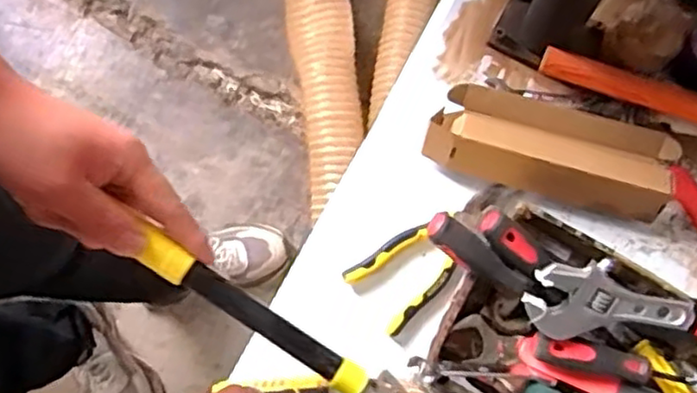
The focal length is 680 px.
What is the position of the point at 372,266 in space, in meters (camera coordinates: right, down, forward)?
(0.025, 0.071, 0.694)

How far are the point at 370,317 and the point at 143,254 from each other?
31.3cm

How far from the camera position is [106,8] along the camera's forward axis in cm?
145.9

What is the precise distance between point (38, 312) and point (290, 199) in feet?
1.54

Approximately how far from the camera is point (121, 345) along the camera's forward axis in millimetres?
1236

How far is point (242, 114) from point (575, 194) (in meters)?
0.82

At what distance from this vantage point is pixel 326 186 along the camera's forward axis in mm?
1221

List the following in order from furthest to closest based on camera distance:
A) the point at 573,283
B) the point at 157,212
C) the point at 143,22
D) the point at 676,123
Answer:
the point at 143,22, the point at 676,123, the point at 573,283, the point at 157,212

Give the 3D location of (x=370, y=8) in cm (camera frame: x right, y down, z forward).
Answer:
(4.8, -40.0, 143.2)

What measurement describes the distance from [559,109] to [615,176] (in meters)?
0.10

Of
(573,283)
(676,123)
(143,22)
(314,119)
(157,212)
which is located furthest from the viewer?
(143,22)

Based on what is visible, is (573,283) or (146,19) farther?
(146,19)

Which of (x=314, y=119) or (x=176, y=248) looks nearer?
(x=176, y=248)

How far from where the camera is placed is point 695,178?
2.363 feet

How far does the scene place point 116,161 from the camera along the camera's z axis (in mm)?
421

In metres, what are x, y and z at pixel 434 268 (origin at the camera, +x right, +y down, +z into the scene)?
(0.090, 0.075, 0.716)

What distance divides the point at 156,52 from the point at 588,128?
0.97m

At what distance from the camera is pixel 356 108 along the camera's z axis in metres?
1.25

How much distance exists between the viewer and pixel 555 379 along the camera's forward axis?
0.65 meters

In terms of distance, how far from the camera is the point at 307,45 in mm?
1312

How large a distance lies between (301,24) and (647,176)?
826 mm

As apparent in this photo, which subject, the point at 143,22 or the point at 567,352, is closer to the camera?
the point at 567,352

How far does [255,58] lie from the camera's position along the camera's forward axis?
1371 millimetres
